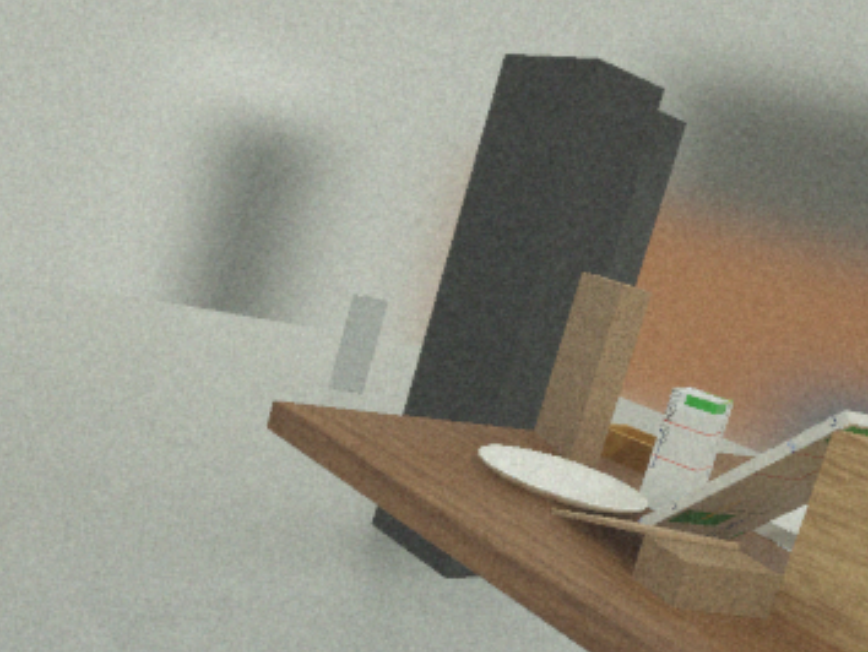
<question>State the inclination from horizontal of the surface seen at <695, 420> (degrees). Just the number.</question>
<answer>90</answer>
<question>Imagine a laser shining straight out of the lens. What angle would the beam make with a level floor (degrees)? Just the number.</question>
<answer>6</answer>
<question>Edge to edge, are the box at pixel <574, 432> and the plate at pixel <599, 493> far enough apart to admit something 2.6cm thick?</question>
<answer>Yep</answer>
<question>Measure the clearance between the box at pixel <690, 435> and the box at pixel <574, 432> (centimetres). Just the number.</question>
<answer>7.3</answer>
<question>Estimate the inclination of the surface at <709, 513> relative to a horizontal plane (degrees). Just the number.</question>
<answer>45</answer>
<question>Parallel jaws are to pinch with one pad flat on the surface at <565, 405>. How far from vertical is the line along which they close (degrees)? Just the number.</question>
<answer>90</answer>
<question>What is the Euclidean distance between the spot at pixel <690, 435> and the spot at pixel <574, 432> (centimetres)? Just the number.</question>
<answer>14.8</answer>
